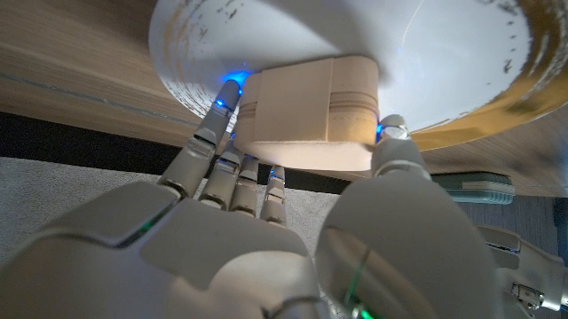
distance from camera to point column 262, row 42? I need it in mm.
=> 110 millimetres
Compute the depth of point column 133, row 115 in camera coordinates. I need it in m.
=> 0.285 metres
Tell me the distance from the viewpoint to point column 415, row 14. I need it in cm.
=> 8.3 centimetres
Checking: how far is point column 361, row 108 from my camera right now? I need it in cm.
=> 10.0 centimetres
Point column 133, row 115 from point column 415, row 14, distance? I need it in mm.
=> 337 millimetres
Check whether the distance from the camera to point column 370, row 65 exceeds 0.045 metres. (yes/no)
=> yes
